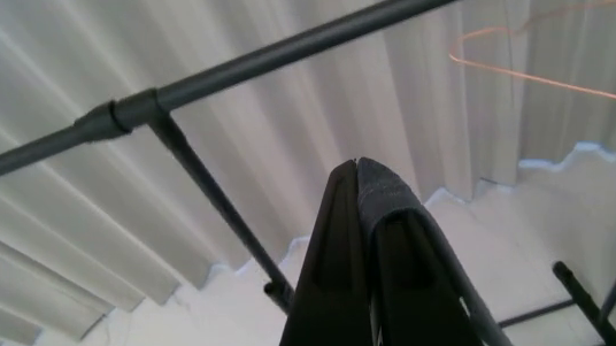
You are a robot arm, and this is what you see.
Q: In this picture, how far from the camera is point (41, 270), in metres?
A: Approximately 1.412 m
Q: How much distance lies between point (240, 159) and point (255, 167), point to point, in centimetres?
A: Approximately 6.2 cm
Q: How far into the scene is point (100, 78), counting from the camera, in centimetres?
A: Approximately 99.0 cm
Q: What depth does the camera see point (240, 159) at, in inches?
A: Approximately 49.4 in
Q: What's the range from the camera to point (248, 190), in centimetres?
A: Approximately 134.4 cm
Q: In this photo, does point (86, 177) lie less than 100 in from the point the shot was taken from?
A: Yes
